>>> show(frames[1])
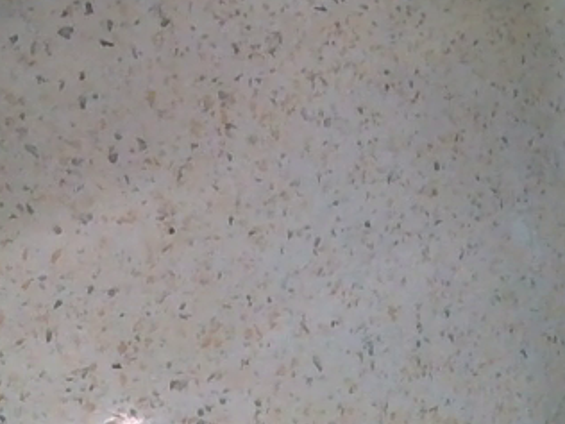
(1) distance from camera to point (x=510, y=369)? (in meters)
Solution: 0.319
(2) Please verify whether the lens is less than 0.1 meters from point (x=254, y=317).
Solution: No
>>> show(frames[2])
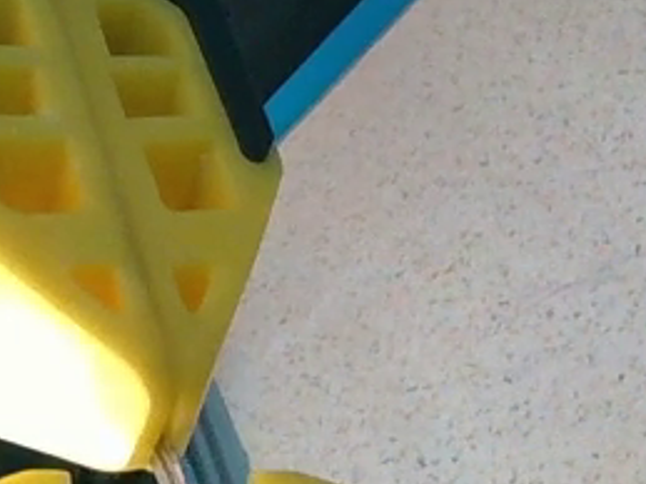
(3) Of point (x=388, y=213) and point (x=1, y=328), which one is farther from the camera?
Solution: point (x=388, y=213)
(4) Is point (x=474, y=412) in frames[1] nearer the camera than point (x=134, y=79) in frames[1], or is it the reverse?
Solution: point (x=134, y=79) in frames[1]
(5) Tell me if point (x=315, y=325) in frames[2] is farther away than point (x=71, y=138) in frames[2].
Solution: Yes
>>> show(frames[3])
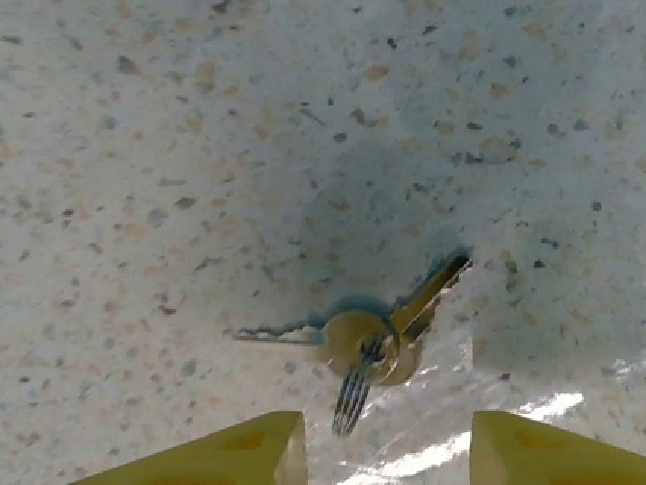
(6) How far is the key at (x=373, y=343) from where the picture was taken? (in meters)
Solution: 0.106
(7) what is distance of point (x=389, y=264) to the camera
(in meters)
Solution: 0.101
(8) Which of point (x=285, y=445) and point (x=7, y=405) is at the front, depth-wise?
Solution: point (x=285, y=445)
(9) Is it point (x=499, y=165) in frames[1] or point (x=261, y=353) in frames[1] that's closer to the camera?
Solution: point (x=261, y=353) in frames[1]
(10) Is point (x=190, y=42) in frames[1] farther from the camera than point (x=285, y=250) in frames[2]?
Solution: No
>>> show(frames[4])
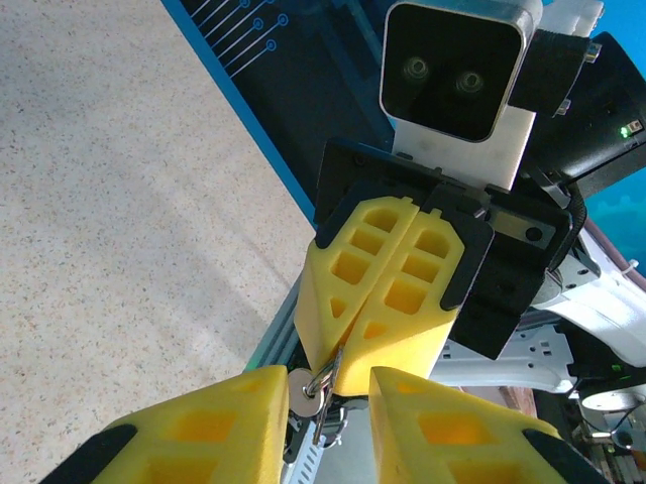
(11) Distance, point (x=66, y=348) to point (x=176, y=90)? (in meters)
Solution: 0.374
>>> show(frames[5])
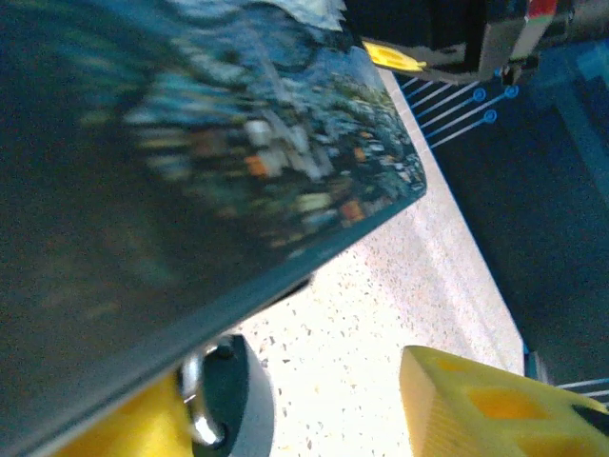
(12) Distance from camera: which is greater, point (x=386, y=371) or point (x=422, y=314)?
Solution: point (x=422, y=314)
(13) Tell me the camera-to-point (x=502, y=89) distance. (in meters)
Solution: 0.546
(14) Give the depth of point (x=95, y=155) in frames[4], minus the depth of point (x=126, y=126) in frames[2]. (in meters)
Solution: 0.300
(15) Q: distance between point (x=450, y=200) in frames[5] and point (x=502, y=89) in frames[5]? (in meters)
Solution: 0.191
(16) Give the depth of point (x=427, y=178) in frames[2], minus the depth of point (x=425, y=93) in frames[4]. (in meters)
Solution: 0.469
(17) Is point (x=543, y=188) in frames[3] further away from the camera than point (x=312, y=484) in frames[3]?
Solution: No
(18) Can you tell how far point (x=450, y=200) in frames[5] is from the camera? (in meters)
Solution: 0.522
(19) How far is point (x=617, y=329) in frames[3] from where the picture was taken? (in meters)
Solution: 0.094
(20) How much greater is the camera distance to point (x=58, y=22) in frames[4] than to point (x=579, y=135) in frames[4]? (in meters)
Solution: 0.248
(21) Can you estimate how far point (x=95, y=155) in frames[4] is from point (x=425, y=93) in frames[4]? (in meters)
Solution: 0.393
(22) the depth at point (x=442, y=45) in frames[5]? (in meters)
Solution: 0.117
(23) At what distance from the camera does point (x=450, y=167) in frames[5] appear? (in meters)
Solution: 0.602
